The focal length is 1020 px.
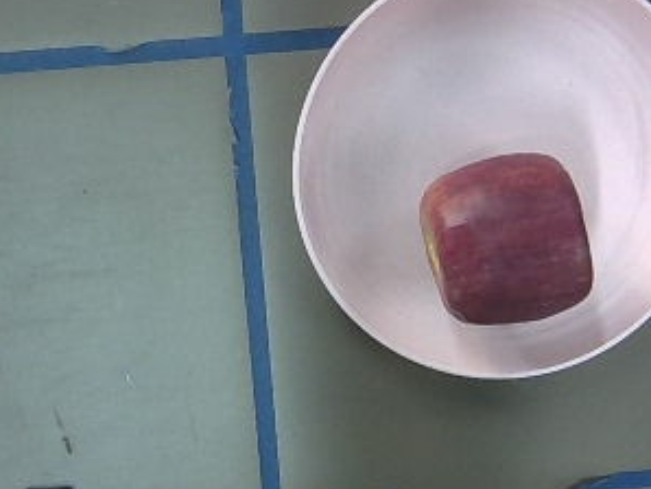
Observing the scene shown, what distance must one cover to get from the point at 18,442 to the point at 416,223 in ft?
0.748

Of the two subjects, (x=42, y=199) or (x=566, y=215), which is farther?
(x=42, y=199)

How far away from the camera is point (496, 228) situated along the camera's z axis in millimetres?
425

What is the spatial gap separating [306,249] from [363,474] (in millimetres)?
130

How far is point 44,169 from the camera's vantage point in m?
0.489

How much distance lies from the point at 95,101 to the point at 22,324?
11.6cm

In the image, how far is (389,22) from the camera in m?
0.466

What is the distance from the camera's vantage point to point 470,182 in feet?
1.433

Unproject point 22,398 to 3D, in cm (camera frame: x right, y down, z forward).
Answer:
(-15.2, 7.7, 50.9)

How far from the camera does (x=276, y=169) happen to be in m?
0.494

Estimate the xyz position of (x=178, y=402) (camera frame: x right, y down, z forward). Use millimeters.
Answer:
(-74, 80, 513)

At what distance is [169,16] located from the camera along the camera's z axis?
0.479 metres

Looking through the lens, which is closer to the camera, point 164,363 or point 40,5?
point 40,5

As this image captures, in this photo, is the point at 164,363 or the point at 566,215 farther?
the point at 164,363

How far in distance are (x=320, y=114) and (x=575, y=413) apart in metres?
0.202

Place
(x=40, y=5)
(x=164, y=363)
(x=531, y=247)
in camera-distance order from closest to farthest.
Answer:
(x=531, y=247) → (x=40, y=5) → (x=164, y=363)

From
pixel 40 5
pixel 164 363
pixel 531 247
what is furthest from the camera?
pixel 164 363

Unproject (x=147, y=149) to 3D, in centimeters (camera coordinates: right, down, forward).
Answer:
(-8.5, -4.5, 49.0)

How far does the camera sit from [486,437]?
0.522 metres

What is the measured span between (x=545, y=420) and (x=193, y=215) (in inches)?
8.11

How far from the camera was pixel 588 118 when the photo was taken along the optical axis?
49.0 centimetres

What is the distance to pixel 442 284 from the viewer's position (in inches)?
17.44

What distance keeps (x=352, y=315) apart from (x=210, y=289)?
0.075 m
